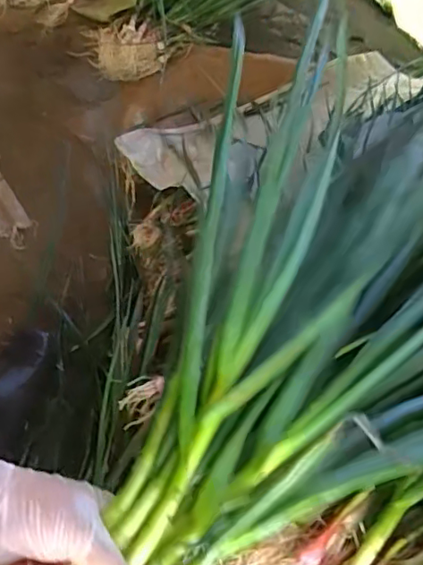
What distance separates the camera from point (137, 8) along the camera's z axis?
3.256 ft

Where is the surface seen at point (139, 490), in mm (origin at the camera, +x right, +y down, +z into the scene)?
(-46, 127, 350)

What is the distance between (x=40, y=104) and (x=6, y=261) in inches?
13.95

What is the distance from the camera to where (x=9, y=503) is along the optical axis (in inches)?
12.58

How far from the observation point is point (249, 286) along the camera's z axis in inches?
16.06

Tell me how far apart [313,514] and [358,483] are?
7.6 cm

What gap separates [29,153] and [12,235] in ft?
0.599

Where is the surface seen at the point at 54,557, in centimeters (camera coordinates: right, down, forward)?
(-8.9, 15.2, 31.6)

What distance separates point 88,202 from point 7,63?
40.5cm

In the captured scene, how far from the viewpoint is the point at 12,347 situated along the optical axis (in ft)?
2.312

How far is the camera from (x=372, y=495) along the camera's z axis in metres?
0.419

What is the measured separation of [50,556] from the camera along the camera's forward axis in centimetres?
31.6

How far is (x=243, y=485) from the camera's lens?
0.356 meters

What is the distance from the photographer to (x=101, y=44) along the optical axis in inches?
38.37

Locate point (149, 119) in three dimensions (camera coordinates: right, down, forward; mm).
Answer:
(-110, -285, 941)

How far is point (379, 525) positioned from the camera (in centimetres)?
39.5
